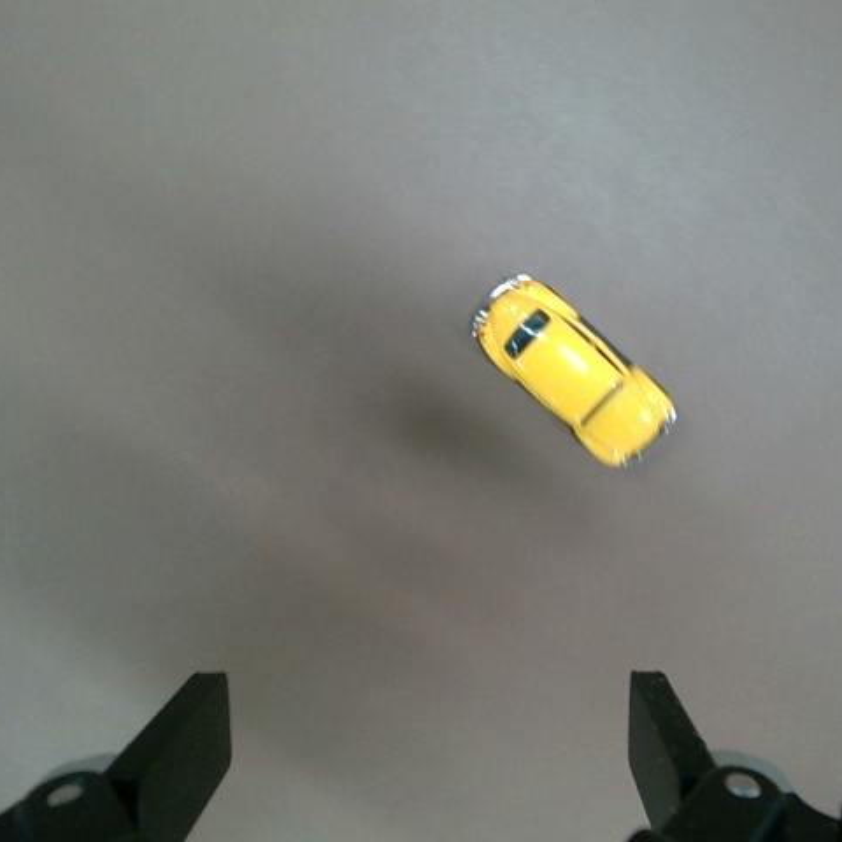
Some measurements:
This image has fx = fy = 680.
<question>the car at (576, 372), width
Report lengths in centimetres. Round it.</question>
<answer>About 4 cm, judging by the image.</answer>
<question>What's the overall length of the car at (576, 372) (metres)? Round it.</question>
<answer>About 0.11 m, I think.</answer>
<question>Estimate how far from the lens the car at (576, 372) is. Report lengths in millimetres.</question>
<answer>I'd estimate 315 mm.</answer>
